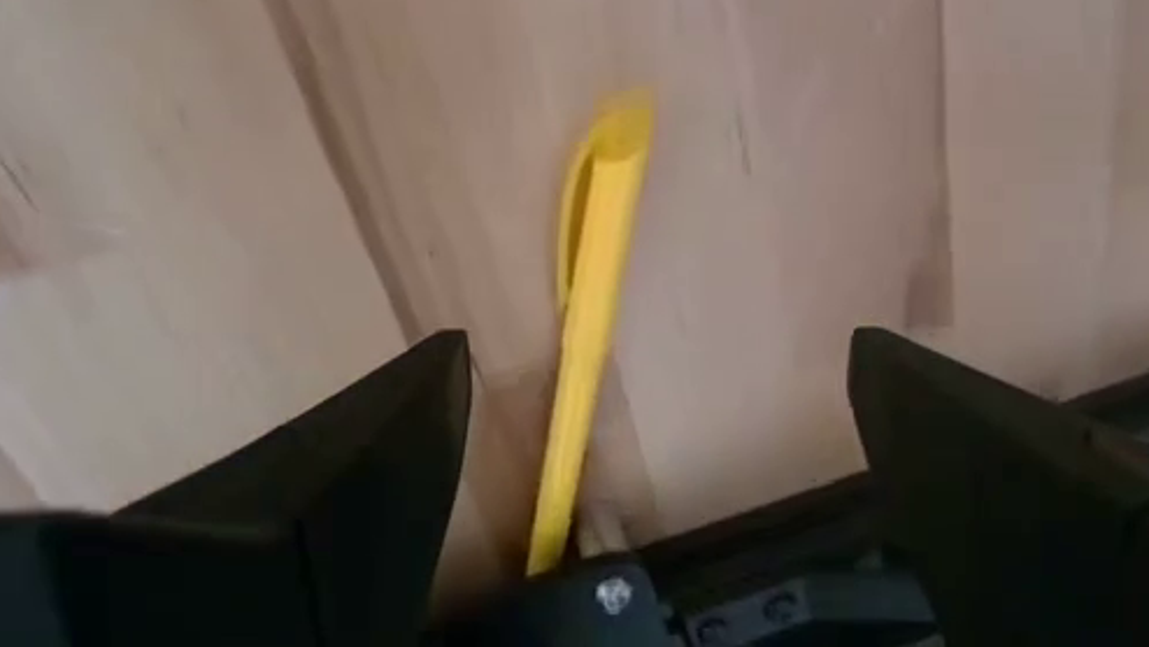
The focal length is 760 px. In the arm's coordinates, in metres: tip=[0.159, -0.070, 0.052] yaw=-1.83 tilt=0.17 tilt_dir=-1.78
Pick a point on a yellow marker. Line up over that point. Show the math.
Yellow marker: at (605, 173)
Spot straight below the gripper: (596, 224)
Error right in the image ≈ 0.002 m
Error up in the image ≈ 0.012 m
Image right, in the arm's axes = (cos(yaw), sin(yaw)) = (cos(-1.83), sin(-1.83)) = (-0.256, -0.967)
Image up, in the arm's axes = (-sin(yaw), cos(yaw)) = (0.967, -0.256)
Move = error right × image right + error up × image up = 0.002 × (-0.256, -0.967) + 0.012 × (0.967, -0.256) = (0.011, -0.005) m
Goal = tip + move = (0.159, -0.070) + (0.011, -0.005) = (0.170, -0.075) m
Length of the move = √(0.011² + (-0.005)²) = 0.012 m
Lined up to begin with (within 0.02 m)? 0.012 < 0.02, so yes
